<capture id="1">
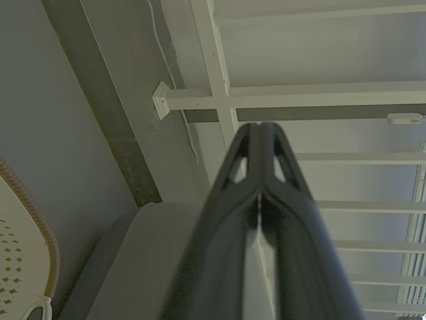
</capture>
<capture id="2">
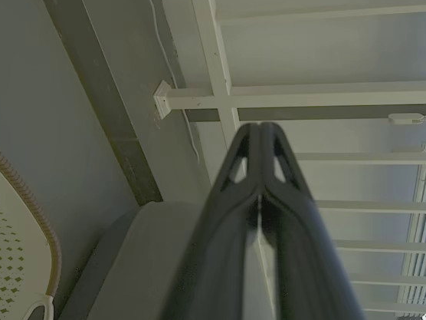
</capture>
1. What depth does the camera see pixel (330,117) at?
100.1 cm
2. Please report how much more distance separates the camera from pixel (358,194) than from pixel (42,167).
48.9 cm
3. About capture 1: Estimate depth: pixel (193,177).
115.7 cm
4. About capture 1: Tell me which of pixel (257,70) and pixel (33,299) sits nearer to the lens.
Pixel (33,299)
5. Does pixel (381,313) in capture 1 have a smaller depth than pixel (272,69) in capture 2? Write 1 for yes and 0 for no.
0
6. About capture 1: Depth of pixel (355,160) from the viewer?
92.7 cm
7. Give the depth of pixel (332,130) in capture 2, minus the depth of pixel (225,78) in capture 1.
21.8 cm
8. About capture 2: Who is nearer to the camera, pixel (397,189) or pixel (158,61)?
Pixel (158,61)
